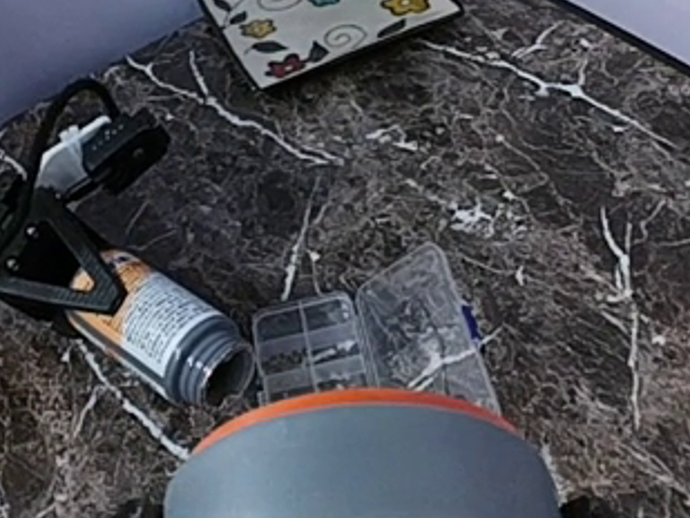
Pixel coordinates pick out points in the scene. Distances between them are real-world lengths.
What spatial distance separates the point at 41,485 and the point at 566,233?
384mm

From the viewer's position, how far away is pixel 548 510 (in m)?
0.083

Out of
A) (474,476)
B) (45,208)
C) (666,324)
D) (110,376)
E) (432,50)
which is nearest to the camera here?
(474,476)

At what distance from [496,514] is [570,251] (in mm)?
447

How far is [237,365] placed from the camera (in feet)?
1.290

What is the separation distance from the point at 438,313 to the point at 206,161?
9.53 inches

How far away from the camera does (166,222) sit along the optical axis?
0.577m

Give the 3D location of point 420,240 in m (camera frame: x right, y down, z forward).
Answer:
(0.052, -0.013, 0.528)

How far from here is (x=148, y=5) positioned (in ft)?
2.572

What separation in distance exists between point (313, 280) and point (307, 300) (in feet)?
0.059

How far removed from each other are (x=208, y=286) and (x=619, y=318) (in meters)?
0.276

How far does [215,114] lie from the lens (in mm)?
653

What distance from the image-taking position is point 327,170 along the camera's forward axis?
588mm

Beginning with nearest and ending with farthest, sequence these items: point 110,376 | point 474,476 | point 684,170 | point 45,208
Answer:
point 474,476 → point 45,208 → point 110,376 → point 684,170

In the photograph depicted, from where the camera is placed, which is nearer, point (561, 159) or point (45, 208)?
point (45, 208)

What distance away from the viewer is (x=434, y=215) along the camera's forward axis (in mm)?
542

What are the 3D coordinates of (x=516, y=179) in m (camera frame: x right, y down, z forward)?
(0.126, -0.057, 0.550)

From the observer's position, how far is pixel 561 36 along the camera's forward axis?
25.62 inches

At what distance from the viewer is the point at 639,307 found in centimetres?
46.4

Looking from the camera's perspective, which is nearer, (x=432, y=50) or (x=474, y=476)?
(x=474, y=476)

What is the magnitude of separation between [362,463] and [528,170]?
503 mm

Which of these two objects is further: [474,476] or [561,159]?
[561,159]

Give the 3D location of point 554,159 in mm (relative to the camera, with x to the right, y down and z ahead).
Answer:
(158, -73, 556)
